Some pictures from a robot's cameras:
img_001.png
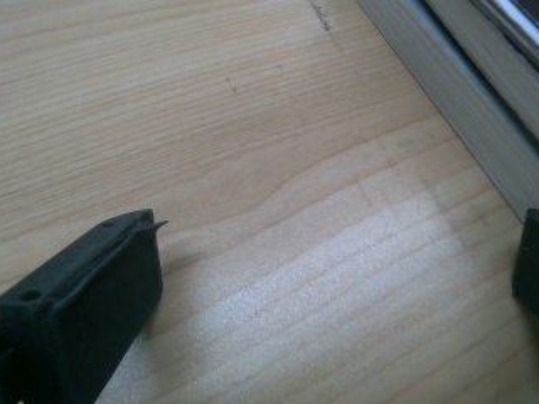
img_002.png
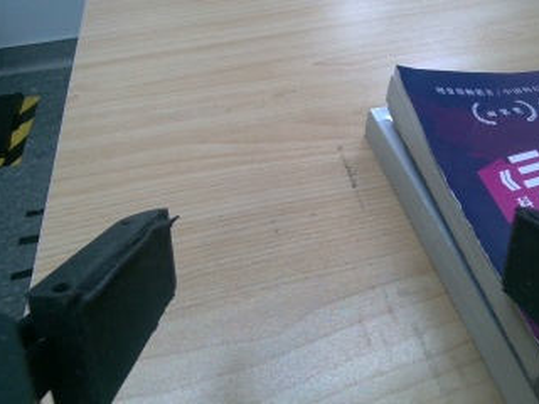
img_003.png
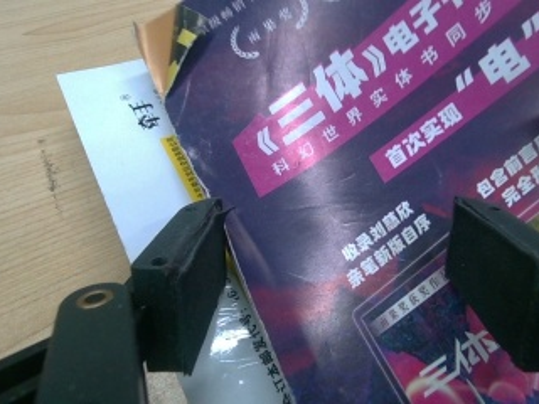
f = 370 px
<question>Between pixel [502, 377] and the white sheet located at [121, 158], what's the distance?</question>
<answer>Roughly 12.7 cm in a straight line.</answer>
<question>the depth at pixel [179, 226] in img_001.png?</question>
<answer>Depth: 10.7 cm.</answer>
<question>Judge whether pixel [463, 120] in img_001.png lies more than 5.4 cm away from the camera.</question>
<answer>yep</answer>
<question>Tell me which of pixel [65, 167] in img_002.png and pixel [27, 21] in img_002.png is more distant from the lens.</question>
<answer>Pixel [27, 21] in img_002.png is further.</answer>
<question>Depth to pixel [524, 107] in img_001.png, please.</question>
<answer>Looks like 8.4 cm.</answer>
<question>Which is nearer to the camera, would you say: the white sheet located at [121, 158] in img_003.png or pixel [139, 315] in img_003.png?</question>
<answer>Pixel [139, 315] in img_003.png, I think.</answer>
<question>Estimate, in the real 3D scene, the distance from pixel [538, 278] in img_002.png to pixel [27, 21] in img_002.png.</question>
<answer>About 160.5 cm, straight-line.</answer>
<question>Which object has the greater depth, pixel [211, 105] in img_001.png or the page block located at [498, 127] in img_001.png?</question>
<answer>Pixel [211, 105] in img_001.png is further away.</answer>
